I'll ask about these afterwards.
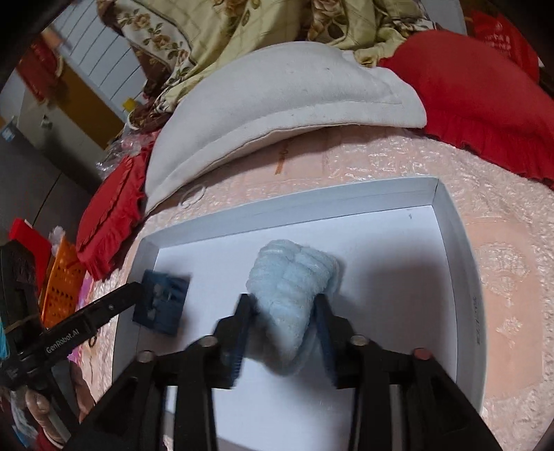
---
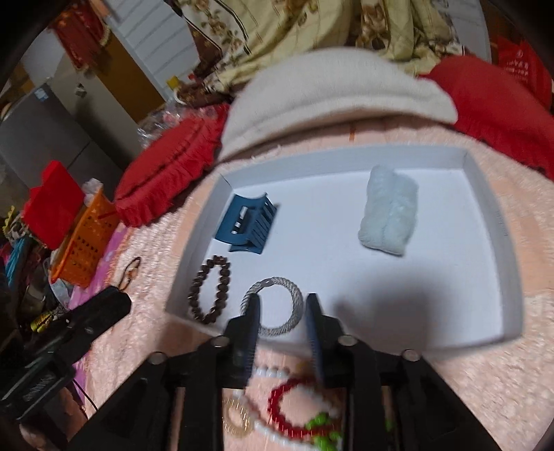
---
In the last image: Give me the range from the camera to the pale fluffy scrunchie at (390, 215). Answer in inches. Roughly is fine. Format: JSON {"value_in": 6}
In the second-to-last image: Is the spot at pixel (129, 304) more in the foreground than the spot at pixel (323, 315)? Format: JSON {"value": false}
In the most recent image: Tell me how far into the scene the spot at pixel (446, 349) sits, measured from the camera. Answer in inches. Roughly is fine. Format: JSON {"value_in": 4}
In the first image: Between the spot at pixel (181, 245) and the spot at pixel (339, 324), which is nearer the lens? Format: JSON {"value": "spot at pixel (339, 324)"}
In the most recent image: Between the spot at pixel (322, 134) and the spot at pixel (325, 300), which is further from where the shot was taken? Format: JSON {"value": "spot at pixel (322, 134)"}
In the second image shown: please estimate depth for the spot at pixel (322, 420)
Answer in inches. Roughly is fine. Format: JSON {"value_in": 5}
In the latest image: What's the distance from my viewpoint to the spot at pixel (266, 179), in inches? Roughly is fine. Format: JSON {"value_in": 11}
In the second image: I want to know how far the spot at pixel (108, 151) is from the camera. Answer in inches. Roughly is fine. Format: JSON {"value_in": 46}
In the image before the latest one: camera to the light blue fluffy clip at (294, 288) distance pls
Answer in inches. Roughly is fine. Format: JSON {"value_in": 5}
